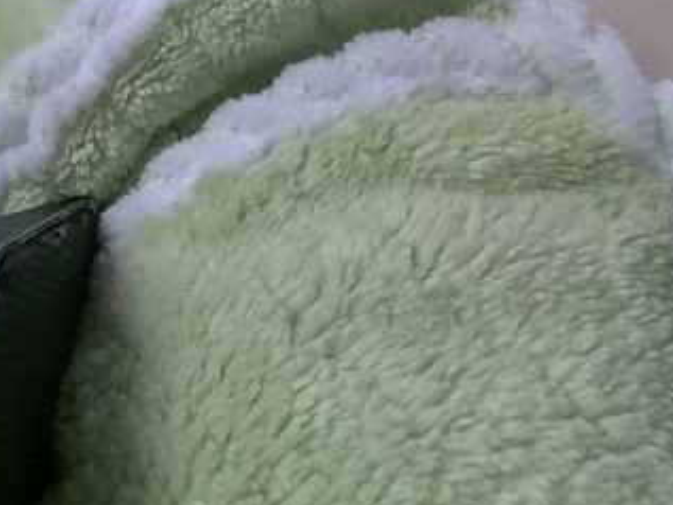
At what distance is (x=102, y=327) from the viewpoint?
8.8 cm

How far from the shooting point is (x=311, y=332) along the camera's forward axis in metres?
0.08

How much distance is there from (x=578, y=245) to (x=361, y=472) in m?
0.03

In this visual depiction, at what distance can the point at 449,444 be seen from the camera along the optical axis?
7.3 cm

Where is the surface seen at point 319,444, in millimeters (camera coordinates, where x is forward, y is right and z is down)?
(74, -1, 16)

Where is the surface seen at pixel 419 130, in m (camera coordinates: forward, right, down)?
(0.092, 0.009, -0.013)

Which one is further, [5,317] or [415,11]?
[415,11]

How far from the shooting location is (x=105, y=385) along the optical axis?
0.08 m

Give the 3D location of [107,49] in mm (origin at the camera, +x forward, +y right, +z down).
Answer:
(95, -26, -23)

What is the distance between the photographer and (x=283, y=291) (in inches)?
3.19

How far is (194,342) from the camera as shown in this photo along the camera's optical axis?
0.267ft

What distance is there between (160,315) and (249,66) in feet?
0.10

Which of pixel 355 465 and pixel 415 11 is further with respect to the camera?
pixel 415 11

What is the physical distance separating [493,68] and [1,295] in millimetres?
59

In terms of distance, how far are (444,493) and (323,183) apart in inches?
1.32

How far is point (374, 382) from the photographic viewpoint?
7.6cm

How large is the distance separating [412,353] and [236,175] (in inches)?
1.07

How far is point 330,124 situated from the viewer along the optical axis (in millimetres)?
92

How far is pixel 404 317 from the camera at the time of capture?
0.08m
